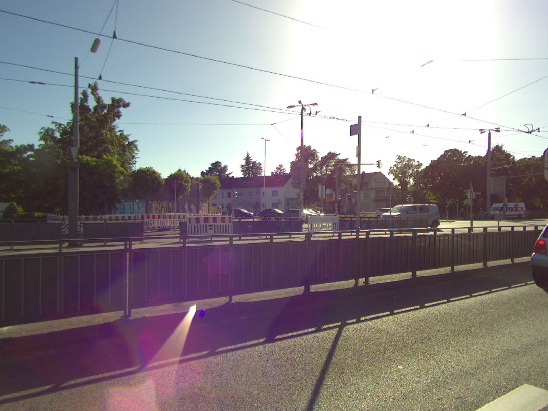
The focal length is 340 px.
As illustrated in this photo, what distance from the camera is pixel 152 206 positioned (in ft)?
78.2

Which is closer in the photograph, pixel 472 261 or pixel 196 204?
pixel 472 261

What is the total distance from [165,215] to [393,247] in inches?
733

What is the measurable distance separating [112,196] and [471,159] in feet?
217

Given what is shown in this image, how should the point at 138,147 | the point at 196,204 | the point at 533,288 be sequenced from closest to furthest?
the point at 533,288, the point at 196,204, the point at 138,147

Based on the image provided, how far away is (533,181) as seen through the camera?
245 feet

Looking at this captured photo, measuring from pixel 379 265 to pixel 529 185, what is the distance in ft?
263

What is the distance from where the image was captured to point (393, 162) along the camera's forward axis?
79.8 meters

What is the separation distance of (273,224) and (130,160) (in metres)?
41.2

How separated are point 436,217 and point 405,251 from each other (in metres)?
22.6

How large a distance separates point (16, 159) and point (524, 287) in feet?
151

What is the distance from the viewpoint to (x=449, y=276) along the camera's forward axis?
7307 mm

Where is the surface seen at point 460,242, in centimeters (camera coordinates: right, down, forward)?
(447, 86, 829)

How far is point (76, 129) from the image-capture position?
81.6 ft

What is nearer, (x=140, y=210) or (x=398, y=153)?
(x=140, y=210)

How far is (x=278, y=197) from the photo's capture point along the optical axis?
262 feet

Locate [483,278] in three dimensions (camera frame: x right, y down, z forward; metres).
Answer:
(4.43, 1.49, 7.34)

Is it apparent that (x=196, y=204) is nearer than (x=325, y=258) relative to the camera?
No

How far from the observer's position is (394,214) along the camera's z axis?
1022 inches

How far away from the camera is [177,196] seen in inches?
1010

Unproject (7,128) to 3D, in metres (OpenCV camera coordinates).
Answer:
(-30.58, -8.51, 37.55)

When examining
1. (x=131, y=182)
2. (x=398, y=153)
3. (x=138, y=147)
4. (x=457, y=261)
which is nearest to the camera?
(x=457, y=261)

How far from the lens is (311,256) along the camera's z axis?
5.75m
